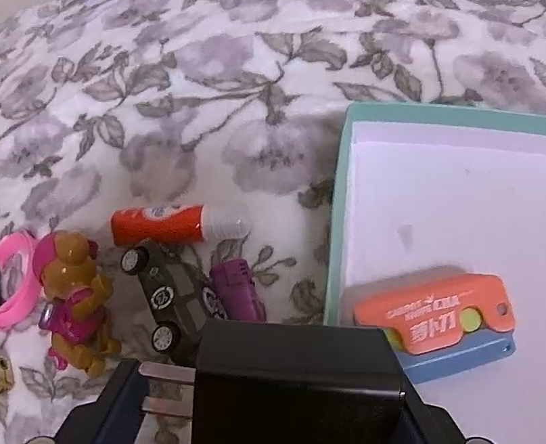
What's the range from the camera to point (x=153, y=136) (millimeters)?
272 mm.
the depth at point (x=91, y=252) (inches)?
8.8 in.
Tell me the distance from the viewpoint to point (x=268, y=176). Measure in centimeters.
24.0 cm.
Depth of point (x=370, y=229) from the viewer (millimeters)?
210 mm.
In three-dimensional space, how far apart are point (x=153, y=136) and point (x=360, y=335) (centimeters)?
21.4 cm.
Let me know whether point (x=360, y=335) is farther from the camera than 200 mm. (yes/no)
No.
